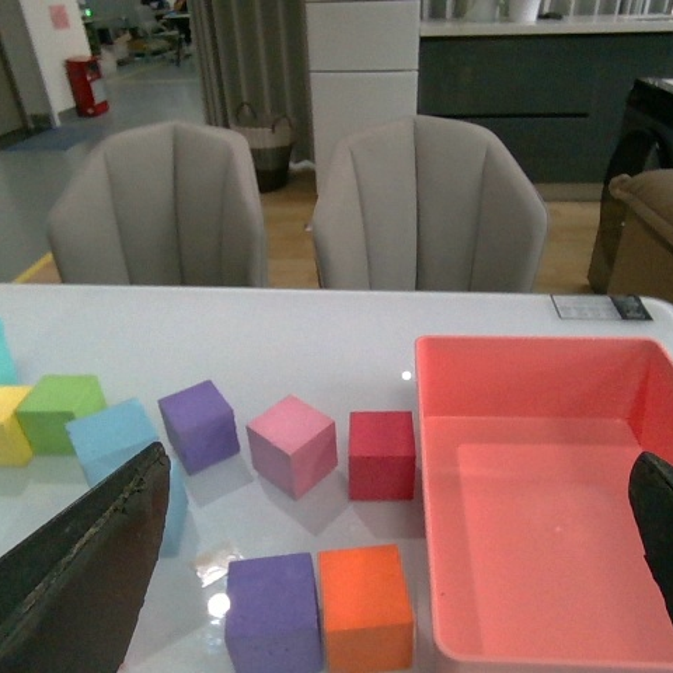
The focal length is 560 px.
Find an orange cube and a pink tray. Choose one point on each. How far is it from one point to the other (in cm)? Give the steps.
Orange cube: at (368, 609), depth ≈ 37.3 cm
Pink tray: at (539, 426), depth ≈ 61.5 cm
Difference across the image ≈ 21.3 cm
Depth difference = 61.5 - 37.3 = 24.2 cm
Total distance = √(difference across the image² + depth difference²) = √(21.3² + 24.2²) = 32.2 cm
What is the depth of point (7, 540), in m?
0.506
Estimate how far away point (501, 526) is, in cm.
50.5
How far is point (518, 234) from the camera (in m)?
1.016
